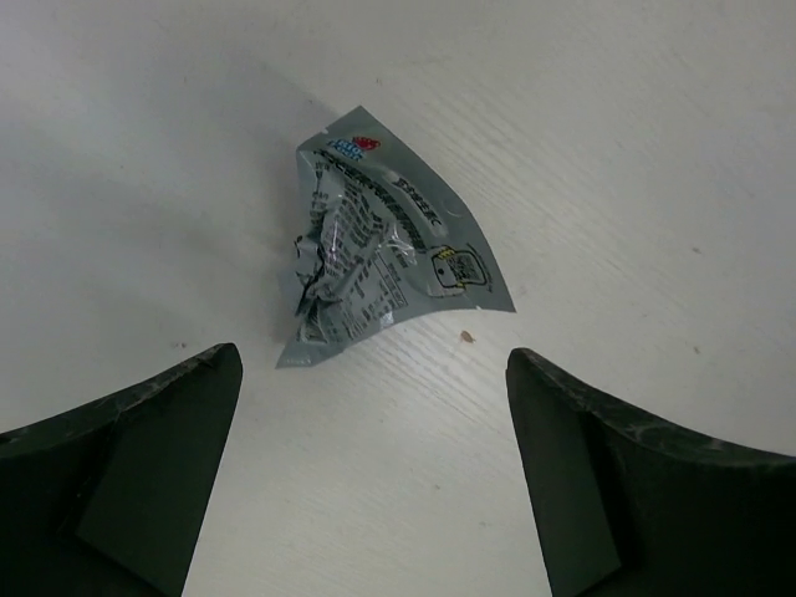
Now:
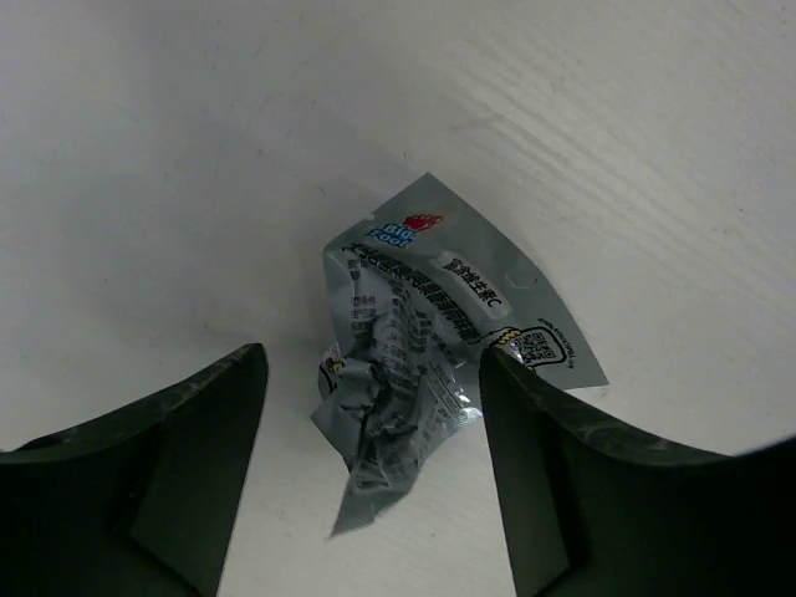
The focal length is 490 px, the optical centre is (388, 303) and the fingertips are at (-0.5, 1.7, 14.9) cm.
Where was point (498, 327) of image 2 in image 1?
[438, 244]
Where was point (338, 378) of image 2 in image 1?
[301, 251]
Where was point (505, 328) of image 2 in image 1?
[443, 246]
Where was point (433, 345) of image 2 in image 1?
[387, 246]
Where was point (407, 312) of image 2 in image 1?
[358, 212]
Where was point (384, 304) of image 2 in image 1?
[334, 201]
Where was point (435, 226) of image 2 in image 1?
[377, 149]
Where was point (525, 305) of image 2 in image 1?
[457, 230]
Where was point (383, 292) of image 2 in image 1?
[336, 192]
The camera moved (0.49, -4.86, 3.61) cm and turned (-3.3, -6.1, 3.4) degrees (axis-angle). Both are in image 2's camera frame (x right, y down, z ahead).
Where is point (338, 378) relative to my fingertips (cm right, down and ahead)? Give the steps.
In image 1: (301, 251)
Lens distortion: small
With the camera's turn undone = (301, 251) rotated by (3.3, 6.1, -3.4) degrees = (350, 227)
Parallax in y = 227 − 378 = -151 px
Pixels from centre = 227 − 303 = -76 px
Depth = (focal length × move down − pixels from centre × move ahead) ÷ parallax = (490 × (-4.86) − (-76) × 3.61) ÷ (-151) = (-2381.4 − (-274.36)) ÷ (-151) = -2107.04 ÷ (-151) = 14.0 cm
Right of the camera = (x − centre x) × depth ÷ focal length = (338 − 388) × 14.0 ÷ 490 = -1.4 cm
Down from the camera = (y − centre y) × depth ÷ focal length = (378 − 303) × 14.0 ÷ 490 = 2.1 cm
Offset = (right, down, depth) − fingertips = (-1.4, 2.1, 14.0) − (-0.5, 1.7, 14.9) = (-0.9, 0.4, -0.9) cm
Between the fingers? yes
